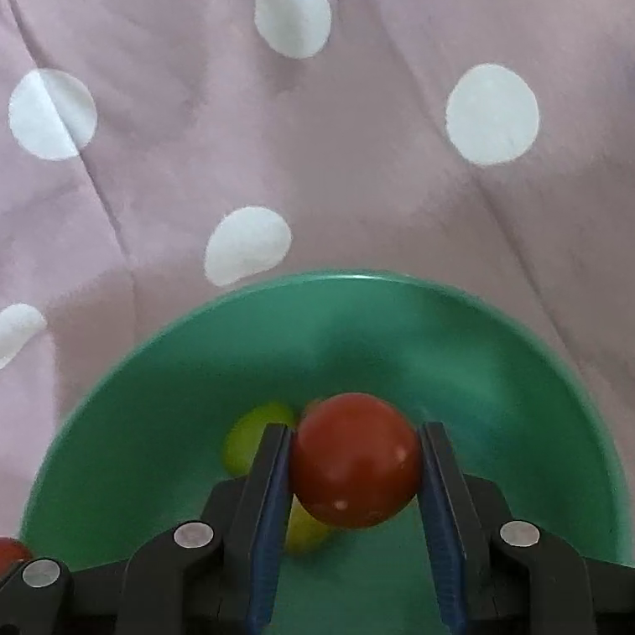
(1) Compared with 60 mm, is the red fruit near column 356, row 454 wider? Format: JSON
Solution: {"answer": false}
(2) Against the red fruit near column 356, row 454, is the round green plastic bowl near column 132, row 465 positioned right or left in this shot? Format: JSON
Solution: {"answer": "left"}
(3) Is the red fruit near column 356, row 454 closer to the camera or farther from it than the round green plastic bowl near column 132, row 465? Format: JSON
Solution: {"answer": "closer"}
